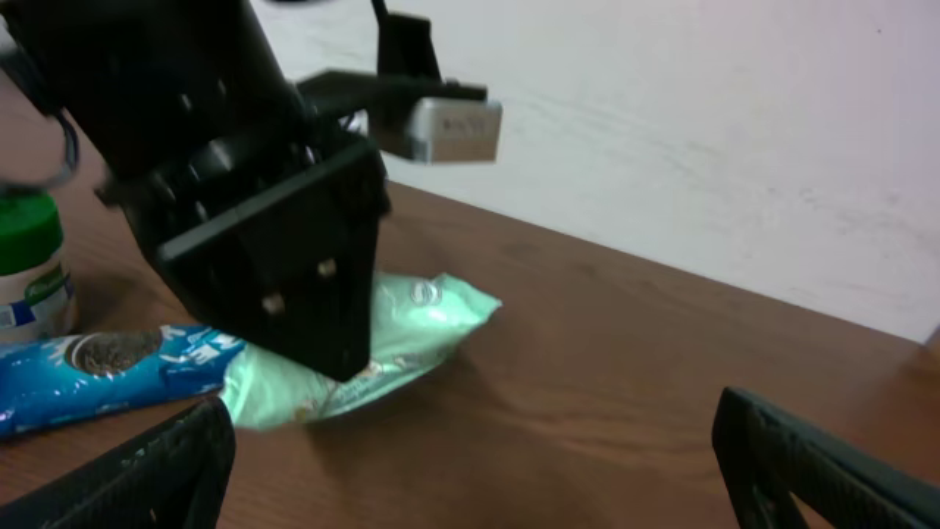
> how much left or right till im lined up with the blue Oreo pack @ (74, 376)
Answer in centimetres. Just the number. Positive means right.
-20.2
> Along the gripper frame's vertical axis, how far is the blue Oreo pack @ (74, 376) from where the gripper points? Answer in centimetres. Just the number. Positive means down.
8.3
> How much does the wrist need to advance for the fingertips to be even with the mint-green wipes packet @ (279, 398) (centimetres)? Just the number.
7.1
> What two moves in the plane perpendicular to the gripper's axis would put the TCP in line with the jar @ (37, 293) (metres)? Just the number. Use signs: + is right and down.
-0.234, 0.051
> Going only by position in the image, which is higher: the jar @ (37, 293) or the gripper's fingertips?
The jar @ (37, 293)
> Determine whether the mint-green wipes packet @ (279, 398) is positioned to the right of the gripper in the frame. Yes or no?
No
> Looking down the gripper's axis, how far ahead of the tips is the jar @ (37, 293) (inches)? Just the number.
6.0
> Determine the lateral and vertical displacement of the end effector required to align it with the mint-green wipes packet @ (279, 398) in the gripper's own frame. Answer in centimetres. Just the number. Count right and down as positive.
-7.1, 5.1
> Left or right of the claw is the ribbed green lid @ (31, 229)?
left
